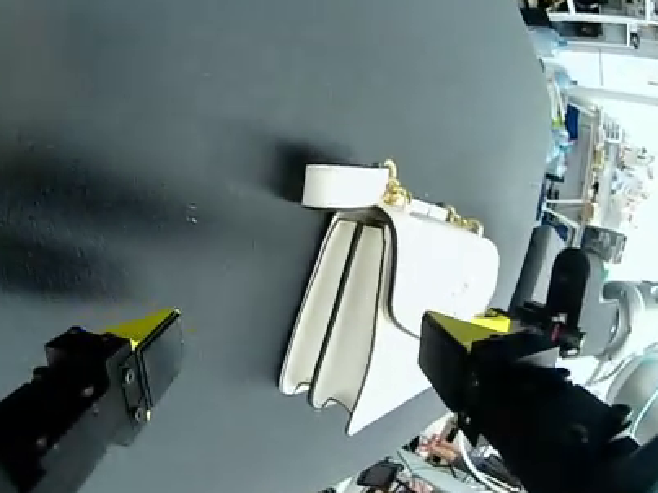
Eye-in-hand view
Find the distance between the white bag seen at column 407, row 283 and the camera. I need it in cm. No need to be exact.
approximately 19 centimetres
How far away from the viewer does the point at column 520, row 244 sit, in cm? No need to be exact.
approximately 60 centimetres
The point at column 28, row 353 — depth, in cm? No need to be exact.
approximately 11 centimetres
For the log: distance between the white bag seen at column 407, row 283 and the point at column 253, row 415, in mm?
approximately 138 millimetres
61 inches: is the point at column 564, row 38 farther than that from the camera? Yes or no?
yes
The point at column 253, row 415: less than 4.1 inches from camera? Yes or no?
no
